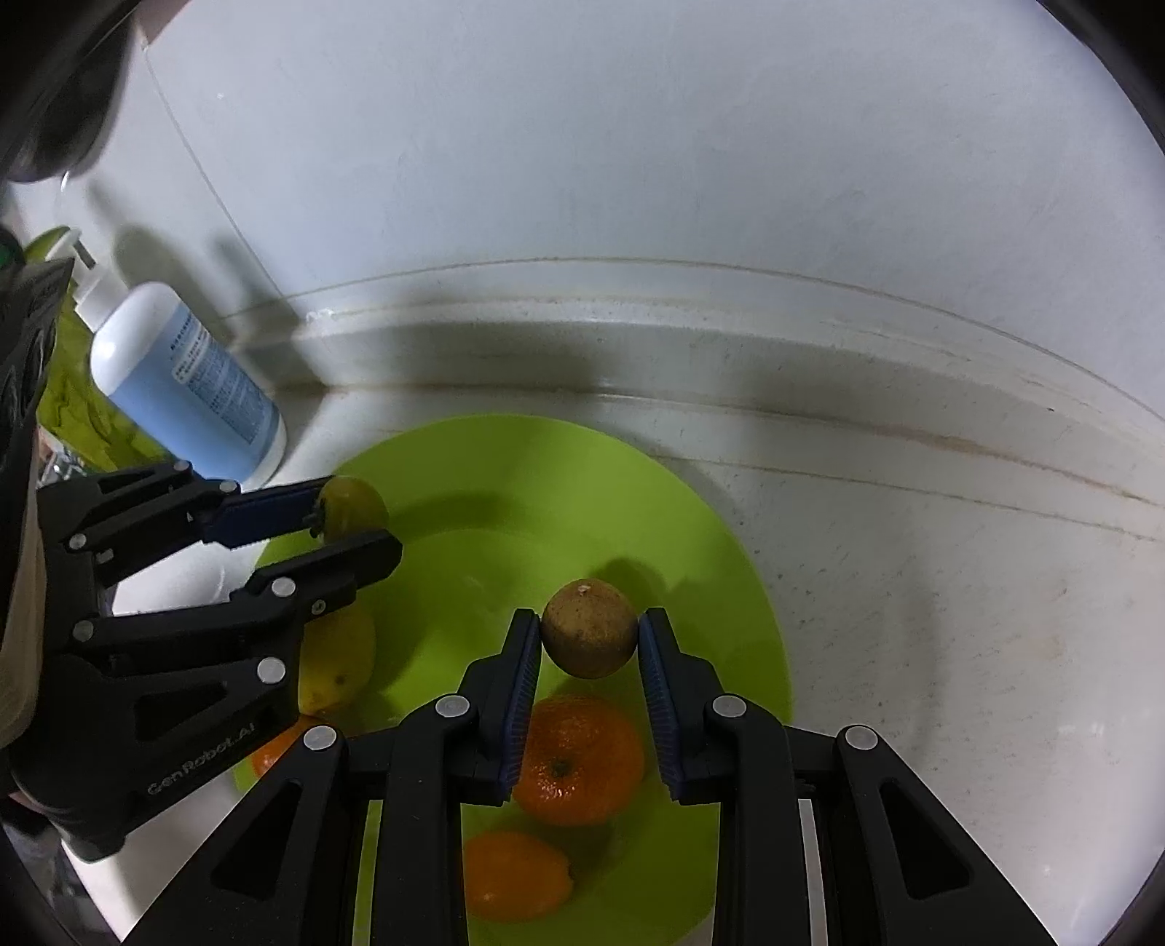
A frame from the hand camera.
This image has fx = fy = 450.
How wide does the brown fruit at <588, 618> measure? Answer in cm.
2.6cm
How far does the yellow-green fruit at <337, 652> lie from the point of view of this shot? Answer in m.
0.121m
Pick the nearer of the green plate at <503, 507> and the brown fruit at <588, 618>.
the brown fruit
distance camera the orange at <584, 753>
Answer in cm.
10.0cm
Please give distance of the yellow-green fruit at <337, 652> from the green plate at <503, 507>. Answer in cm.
8.1cm
